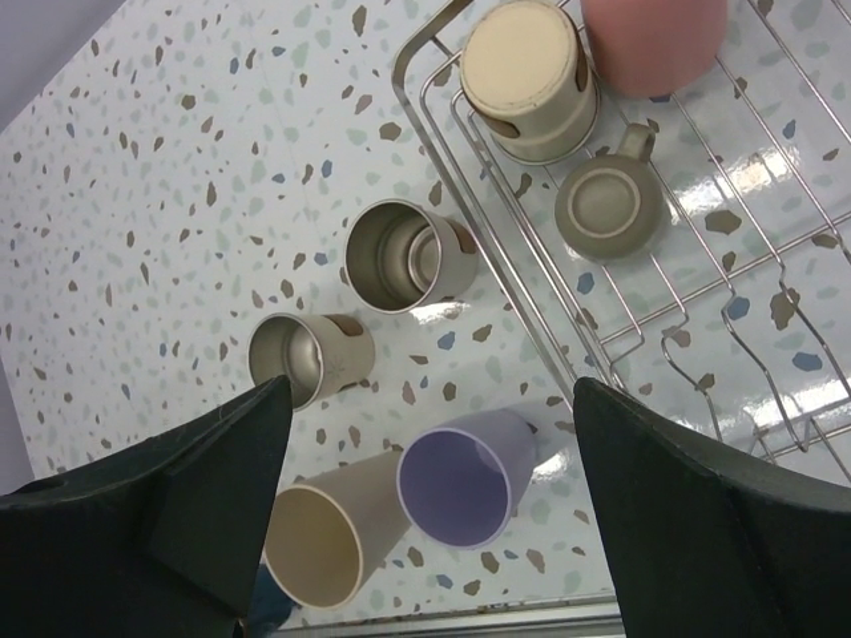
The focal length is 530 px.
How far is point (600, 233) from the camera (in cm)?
29.7
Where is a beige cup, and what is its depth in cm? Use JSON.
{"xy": [323, 351], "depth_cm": 38.8}
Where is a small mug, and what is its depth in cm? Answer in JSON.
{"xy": [609, 202], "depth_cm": 29.4}
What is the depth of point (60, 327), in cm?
67.6
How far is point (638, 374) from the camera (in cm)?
37.0
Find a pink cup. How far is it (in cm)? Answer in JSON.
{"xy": [654, 47], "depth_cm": 27.4}
